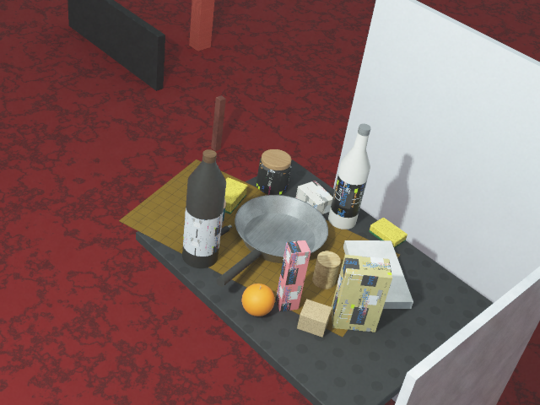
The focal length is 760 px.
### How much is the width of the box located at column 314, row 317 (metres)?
0.06

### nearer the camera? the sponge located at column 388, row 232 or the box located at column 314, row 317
box

